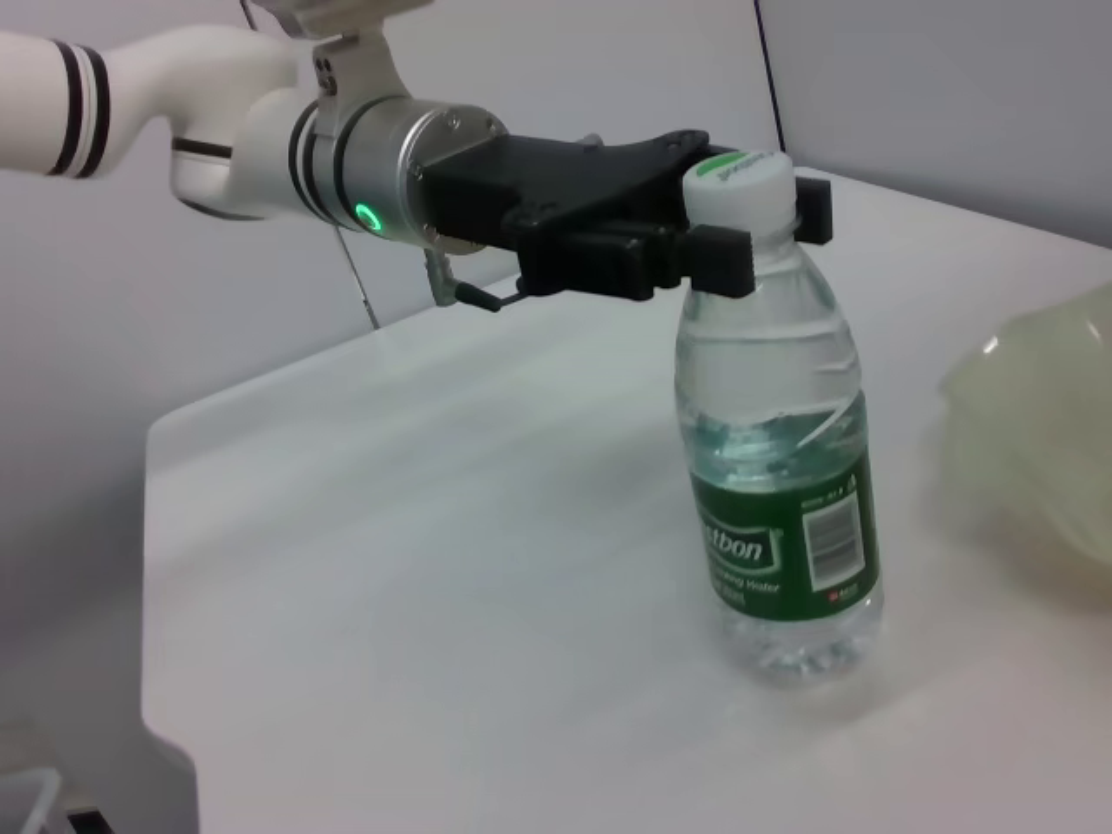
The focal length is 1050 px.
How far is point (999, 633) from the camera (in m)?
0.399
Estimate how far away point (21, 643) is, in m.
0.879
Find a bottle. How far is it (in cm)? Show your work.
Position in the image: (770, 400)
Endpoints: (682, 430), (864, 402)
Apparent span = sqrt((864 - 682)^2 + (430 - 402)^2) = 184 px
Real span ≈ 6.1 cm
Distance from the camera = focal length * real span / apparent span = 1050 * 6.1 / 184 = 34.8 cm
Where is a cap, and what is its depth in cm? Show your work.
Position in the image: (735, 190)
Endpoints: (683, 193), (794, 193)
Apparent span = 794 - 683 = 111 px
Real span ≈ 3.3 cm
Distance from the camera = focal length * real span / apparent span = 1050 * 3.3 / 111 = 31.2 cm
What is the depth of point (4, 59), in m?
0.425
